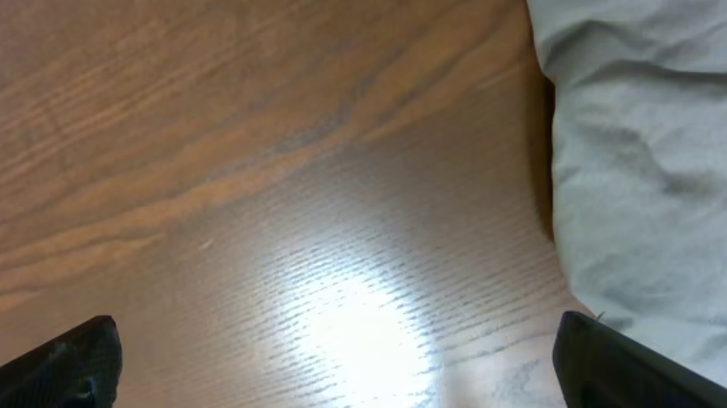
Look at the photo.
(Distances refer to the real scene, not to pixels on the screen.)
line length the spot at pixel (377, 30) to the spot at pixel (697, 91): 0.161 meters
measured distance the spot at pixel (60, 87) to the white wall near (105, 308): white wall not found
real distance the spot at pixel (98, 256) to the spot at pixel (213, 381): 0.119 meters
